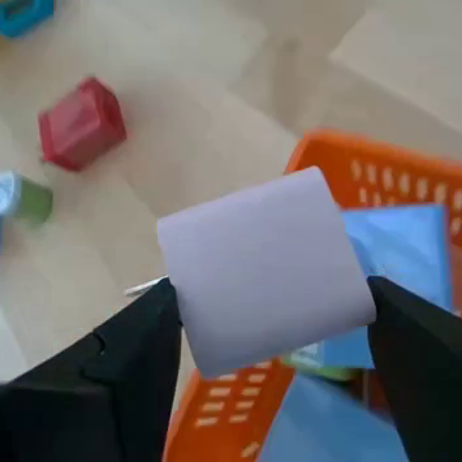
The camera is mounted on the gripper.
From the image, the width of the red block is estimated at 6.4 cm.
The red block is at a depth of 29.3 cm.
